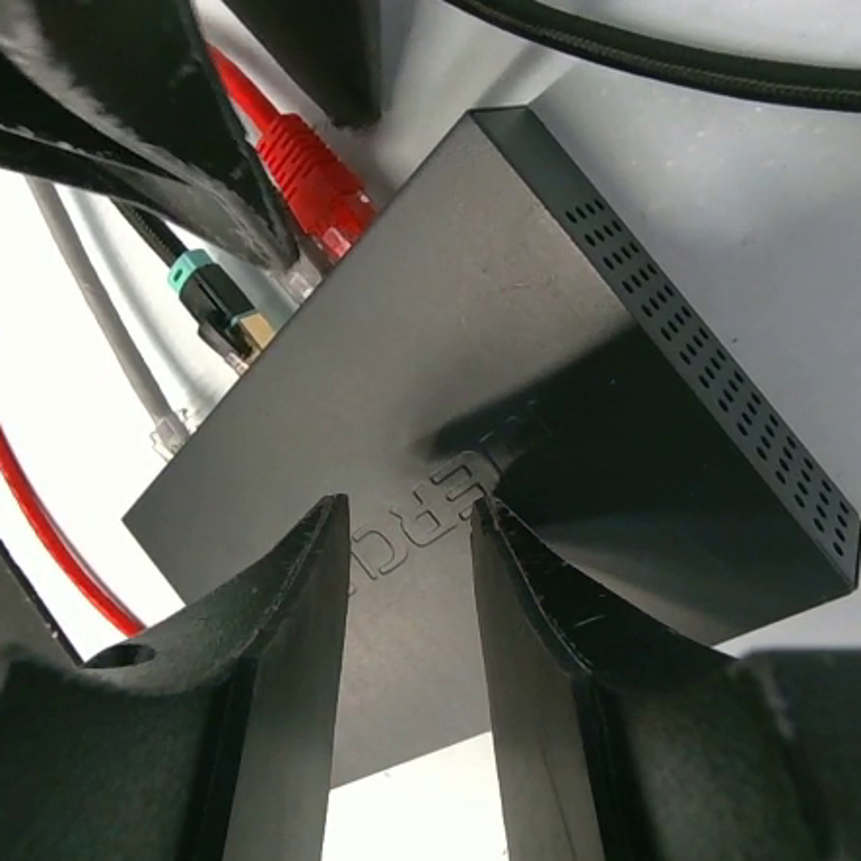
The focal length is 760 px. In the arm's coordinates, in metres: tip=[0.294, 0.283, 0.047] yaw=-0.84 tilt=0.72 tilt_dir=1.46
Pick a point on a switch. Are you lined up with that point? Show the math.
Switch: at (564, 440)
Spot straight below the gripper: (437, 490)
Error right in the picture ≈ 0.027 m
Error up in the picture ≈ 0.016 m
Picture right, in the arm's axes = (cos(yaw), sin(yaw)) = (cos(-0.84), sin(-0.84)) = (0.667, -0.745)
Picture up, in the arm's axes = (-sin(yaw), cos(yaw)) = (0.745, 0.667)
Move = error right × picture right + error up × picture up = 0.027 × (0.667, -0.745) + 0.016 × (0.745, 0.667) = (0.030, -0.009) m
New position = tip + move = (0.294, 0.283) + (0.030, -0.009) = (0.324, 0.274) m
Length of the move = √(0.030² + (-0.009)²) = 0.031 m
Lined up (within 0.02 m)? 0.031 ≥ 0.02, so no
